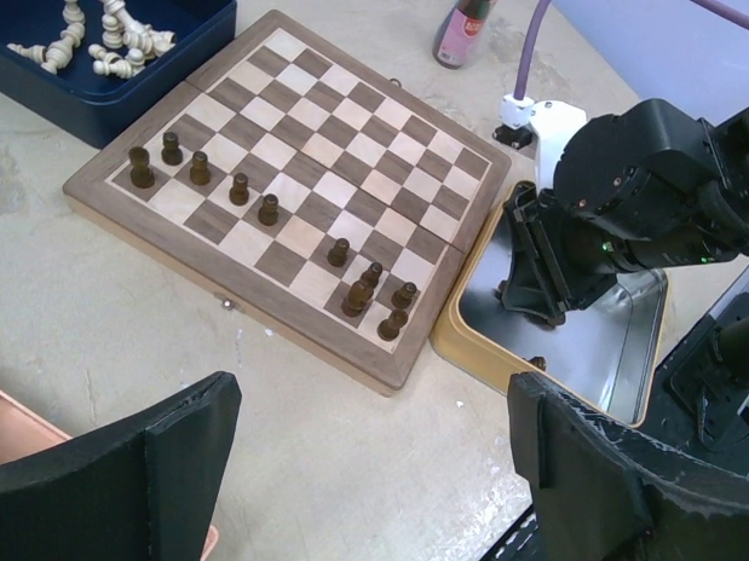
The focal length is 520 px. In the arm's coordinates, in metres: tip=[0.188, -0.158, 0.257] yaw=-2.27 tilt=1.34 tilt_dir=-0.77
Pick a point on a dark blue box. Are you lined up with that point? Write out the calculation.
Dark blue box: at (91, 103)
Spot straight below the gripper: (276, 495)
Gap right in the image ≈ -0.171 m
Gap up in the image ≈ 0.251 m
Image right, in the arm's axes = (cos(yaw), sin(yaw)) = (cos(-2.27), sin(-2.27)) = (-0.644, -0.765)
Image up, in the arm's axes = (-sin(yaw), cos(yaw)) = (0.765, -0.644)
Move = gap right × image right + gap up × image up = -0.171 × (-0.644, -0.765) + 0.251 × (0.765, -0.644) = (0.302, -0.031) m
New position = tip + move = (0.188, -0.158) + (0.302, -0.031) = (0.490, -0.189) m
Length of the move = √(0.302² + (-0.031)²) = 0.304 m
Lined up (within 0.02 m)? 0.304 ≥ 0.02, so no
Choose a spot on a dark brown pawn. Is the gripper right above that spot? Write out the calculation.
Dark brown pawn: at (140, 175)
Spot straight below the gripper: (276, 495)
Gap right in the image ≈ -0.129 m
Gap up in the image ≈ 0.210 m
Image right, in the arm's axes = (cos(yaw), sin(yaw)) = (cos(-2.27), sin(-2.27)) = (-0.644, -0.765)
Image up, in the arm's axes = (-sin(yaw), cos(yaw)) = (0.765, -0.644)
Move = gap right × image right + gap up × image up = -0.129 × (-0.644, -0.765) + 0.210 × (0.765, -0.644) = (0.244, -0.037) m
New position = tip + move = (0.188, -0.158) + (0.244, -0.037) = (0.432, -0.195) m
Length of the move = √(0.244² + (-0.037)²) = 0.247 m
Lined up (within 0.02 m)? 0.247 ≥ 0.02, so no
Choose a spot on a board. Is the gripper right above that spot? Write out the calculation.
Board: at (382, 175)
Spot straight below the gripper: (276, 495)
Gap right in the image ≈ 0.058 m
Gap up in the image ≈ 0.272 m
Image right, in the arm's axes = (cos(yaw), sin(yaw)) = (cos(-2.27), sin(-2.27)) = (-0.644, -0.765)
Image up, in the arm's axes = (-sin(yaw), cos(yaw)) = (0.765, -0.644)
Move = gap right × image right + gap up × image up = 0.058 × (-0.644, -0.765) + 0.272 × (0.765, -0.644) = (0.171, -0.220) m
New position = tip + move = (0.188, -0.158) + (0.171, -0.220) = (0.359, -0.378) m
Length of the move = √(0.171² + (-0.220)²) = 0.279 m
Lined up (within 0.02 m)? 0.279 ≥ 0.02, so no
